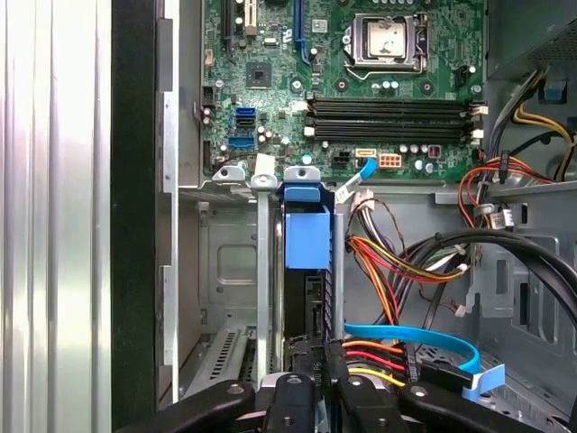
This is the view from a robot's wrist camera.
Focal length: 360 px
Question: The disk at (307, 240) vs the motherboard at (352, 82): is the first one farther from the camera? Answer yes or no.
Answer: No

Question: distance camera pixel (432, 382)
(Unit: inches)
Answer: 5.0

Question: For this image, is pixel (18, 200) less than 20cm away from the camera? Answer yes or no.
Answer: No

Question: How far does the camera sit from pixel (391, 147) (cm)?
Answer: 31.0

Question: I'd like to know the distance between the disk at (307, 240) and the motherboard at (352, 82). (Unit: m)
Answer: 0.197

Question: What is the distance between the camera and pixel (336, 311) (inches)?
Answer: 7.1

